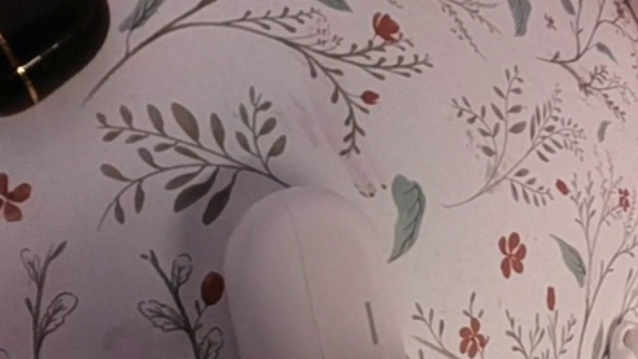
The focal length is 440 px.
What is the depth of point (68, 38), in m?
0.082
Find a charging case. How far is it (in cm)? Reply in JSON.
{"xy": [314, 324], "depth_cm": 8.9}
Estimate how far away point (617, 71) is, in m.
0.232
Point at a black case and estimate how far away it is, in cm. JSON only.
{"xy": [9, 13], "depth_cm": 7.1}
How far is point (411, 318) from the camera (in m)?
0.128
